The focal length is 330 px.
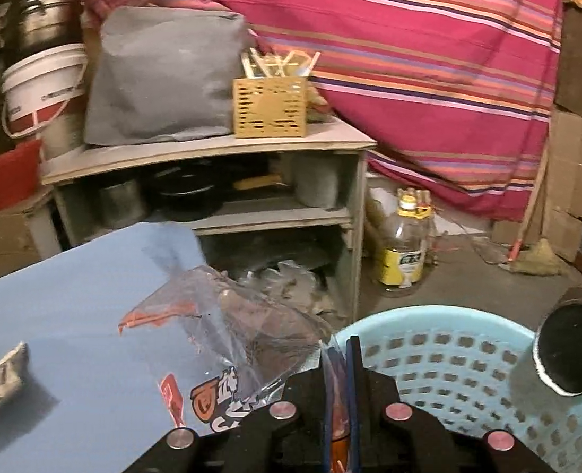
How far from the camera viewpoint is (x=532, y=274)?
3.567 feet

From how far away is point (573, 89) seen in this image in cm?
93.7

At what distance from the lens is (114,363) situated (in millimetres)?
236

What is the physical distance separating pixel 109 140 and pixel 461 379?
94.0 centimetres

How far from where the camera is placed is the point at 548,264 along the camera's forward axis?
1.08m

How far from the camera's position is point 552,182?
3.661ft

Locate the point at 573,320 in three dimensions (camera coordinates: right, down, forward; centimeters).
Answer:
(15.1, 4.2, 12.3)

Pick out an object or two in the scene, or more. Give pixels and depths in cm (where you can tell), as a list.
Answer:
- light blue perforated basket [472, 353]: 25.3 cm
- oil bottle [404, 247]: 97.3 cm
- blue table [48, 300]

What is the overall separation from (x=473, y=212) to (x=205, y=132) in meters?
1.11

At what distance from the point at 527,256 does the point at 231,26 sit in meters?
1.36

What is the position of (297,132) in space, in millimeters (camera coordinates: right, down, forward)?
(10, -214, 655)

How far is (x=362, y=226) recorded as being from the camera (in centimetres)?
74.4

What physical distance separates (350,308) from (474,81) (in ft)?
2.91

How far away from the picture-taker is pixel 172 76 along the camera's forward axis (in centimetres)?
63.3

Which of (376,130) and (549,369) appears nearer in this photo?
(549,369)

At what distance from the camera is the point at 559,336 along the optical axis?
0.13m

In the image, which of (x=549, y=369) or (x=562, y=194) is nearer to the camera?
(x=549, y=369)

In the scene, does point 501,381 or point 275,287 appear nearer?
point 501,381
